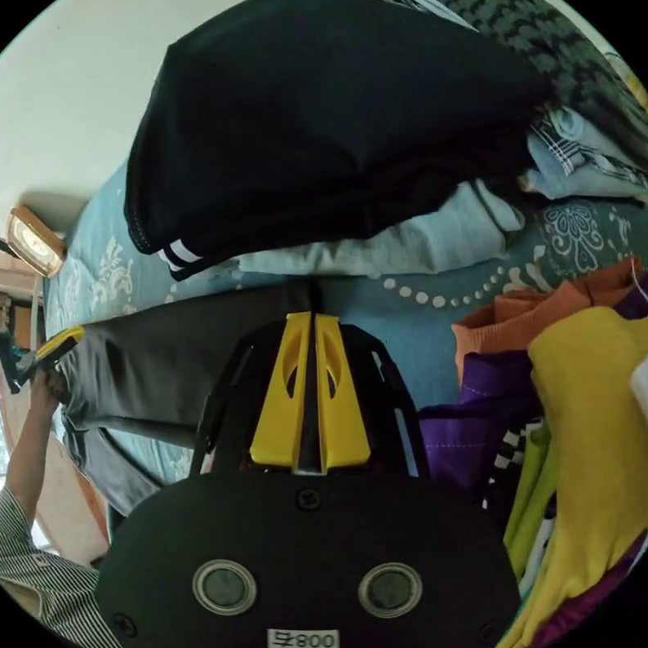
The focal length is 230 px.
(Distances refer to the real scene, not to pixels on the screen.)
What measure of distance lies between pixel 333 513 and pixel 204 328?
233 millimetres

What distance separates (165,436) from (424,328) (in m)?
0.338

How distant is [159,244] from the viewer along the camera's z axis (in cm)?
12.2

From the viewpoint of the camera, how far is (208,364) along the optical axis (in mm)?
227

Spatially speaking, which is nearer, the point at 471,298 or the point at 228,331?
the point at 471,298

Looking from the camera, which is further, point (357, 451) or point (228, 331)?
point (228, 331)

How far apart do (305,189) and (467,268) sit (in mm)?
136

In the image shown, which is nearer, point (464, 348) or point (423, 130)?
point (423, 130)

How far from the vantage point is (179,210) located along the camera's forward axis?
0.365ft

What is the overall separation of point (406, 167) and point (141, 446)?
19.11 inches

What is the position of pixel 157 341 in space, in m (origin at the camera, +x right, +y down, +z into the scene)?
(-0.218, 0.023, 0.250)

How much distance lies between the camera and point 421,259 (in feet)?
0.545

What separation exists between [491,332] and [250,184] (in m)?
0.159

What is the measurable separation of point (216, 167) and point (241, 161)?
0.016 meters

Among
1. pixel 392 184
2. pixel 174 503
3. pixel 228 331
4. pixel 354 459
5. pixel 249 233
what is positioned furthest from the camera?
pixel 228 331

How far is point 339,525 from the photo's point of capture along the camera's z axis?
1.55 inches

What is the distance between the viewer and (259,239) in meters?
0.159

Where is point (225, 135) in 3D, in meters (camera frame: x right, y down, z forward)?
(-0.057, -0.112, 0.101)

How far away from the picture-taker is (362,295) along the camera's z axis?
18.7 centimetres

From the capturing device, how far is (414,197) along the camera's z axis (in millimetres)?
131

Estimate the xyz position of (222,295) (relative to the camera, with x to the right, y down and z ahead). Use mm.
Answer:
(-107, -30, 226)

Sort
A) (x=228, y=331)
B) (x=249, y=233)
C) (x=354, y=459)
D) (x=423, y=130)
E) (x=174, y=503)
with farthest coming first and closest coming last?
(x=228, y=331)
(x=249, y=233)
(x=423, y=130)
(x=354, y=459)
(x=174, y=503)

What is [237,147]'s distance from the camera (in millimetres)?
104
